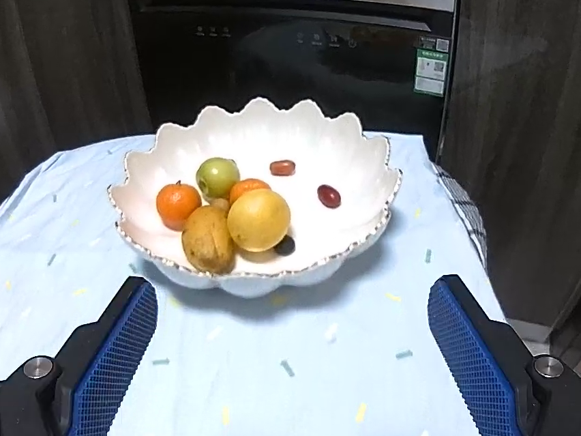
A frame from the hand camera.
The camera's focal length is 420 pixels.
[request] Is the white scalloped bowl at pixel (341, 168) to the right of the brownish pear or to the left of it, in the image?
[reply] Right
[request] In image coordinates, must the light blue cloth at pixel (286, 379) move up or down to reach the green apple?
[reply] Up
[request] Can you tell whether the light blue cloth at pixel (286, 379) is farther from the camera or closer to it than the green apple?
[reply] Closer
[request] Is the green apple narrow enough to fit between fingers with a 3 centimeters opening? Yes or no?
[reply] No
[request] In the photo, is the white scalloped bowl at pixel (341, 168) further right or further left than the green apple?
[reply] Right
